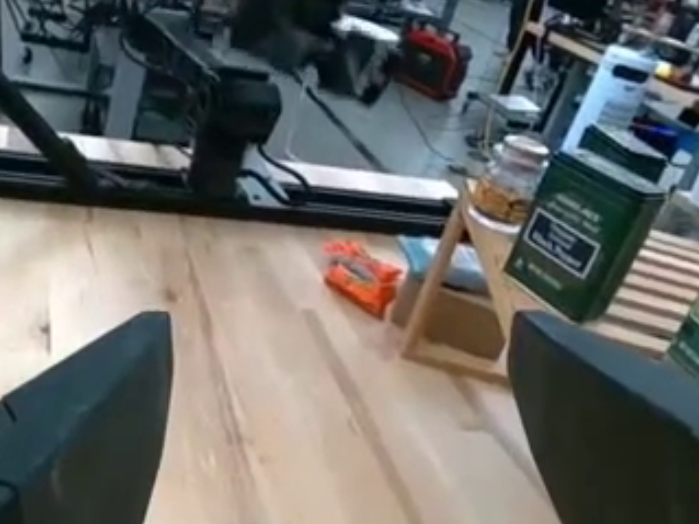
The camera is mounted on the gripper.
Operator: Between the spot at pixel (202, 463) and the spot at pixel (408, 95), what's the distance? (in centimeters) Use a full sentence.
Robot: The segment joining the spot at pixel (202, 463) and the spot at pixel (408, 95) has a length of 442.2 cm.
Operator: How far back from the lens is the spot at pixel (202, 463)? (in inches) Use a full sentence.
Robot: Along the camera's viewing axis, the spot at pixel (202, 463) is 18.0 in out.
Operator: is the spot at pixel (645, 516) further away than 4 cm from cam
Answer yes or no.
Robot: yes
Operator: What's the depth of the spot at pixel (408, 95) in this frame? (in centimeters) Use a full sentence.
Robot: From the viewpoint of this photo, the spot at pixel (408, 95) is 468.1 cm away.
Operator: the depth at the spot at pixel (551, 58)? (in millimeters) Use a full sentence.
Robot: The spot at pixel (551, 58) has a depth from the camera of 4043 mm.
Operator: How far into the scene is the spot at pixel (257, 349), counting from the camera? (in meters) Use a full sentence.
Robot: The range from the camera to the spot at pixel (257, 349) is 0.582 m.
